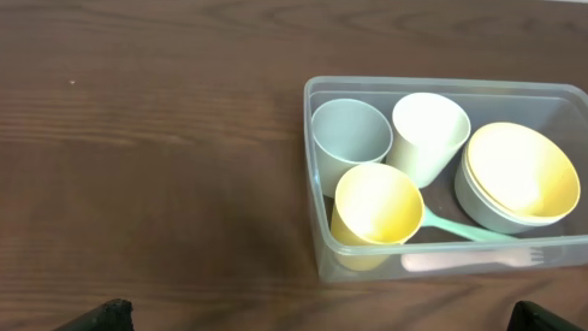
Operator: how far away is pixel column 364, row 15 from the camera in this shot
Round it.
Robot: approximately 62 centimetres
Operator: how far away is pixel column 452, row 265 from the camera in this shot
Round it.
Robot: approximately 35 centimetres
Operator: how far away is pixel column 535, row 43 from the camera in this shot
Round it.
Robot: approximately 63 centimetres
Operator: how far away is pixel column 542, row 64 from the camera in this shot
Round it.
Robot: approximately 60 centimetres
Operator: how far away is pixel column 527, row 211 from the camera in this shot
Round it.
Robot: approximately 39 centimetres
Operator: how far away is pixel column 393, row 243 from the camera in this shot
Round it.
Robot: approximately 29 centimetres
